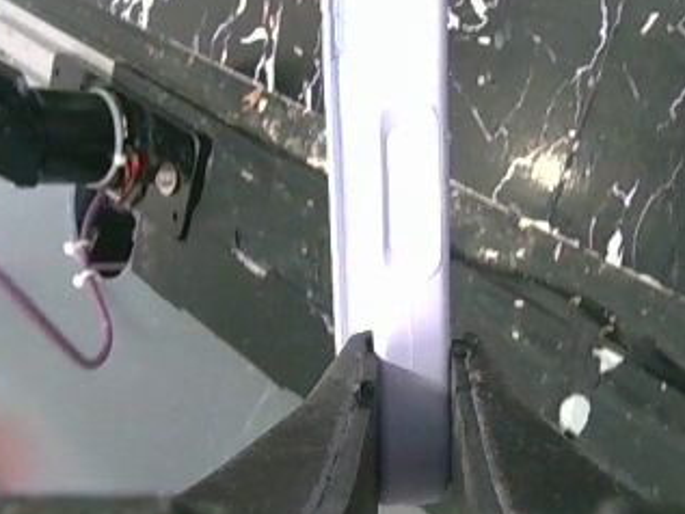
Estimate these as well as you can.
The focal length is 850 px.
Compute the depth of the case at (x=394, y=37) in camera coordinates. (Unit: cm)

12.0 centimetres.

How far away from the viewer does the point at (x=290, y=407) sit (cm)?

47.2 centimetres.

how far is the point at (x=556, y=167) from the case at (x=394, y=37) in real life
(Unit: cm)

23.1 centimetres.

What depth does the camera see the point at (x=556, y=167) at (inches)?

13.3 inches.

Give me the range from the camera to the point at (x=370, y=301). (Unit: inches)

5.0 inches.

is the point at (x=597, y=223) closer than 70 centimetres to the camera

Yes.

